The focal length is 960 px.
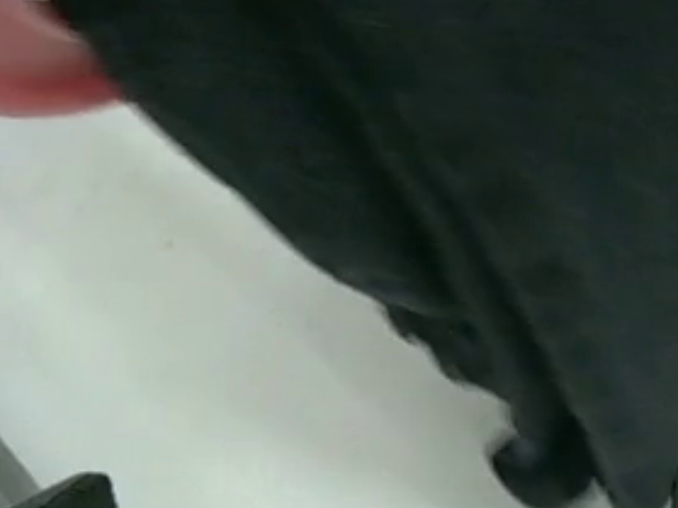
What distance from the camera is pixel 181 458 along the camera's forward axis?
0.406 meters

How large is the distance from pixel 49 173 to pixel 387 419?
0.218 meters

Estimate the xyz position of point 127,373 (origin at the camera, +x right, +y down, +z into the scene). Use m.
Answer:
(-0.093, 0.053, 0.431)

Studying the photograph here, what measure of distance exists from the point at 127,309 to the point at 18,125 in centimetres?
12.9

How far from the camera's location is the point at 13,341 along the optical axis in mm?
455

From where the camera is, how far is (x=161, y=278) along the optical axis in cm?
44.7

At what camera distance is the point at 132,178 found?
476 mm

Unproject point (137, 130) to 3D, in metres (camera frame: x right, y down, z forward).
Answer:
(-0.097, -0.059, 0.488)

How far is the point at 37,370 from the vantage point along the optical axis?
44.4cm

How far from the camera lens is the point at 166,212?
46.2 cm

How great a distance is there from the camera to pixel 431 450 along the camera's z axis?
1.235ft

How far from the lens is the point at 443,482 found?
1.213ft

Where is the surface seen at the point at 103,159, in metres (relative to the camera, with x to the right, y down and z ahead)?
(-0.113, -0.045, 0.486)

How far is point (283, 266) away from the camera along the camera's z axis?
432mm
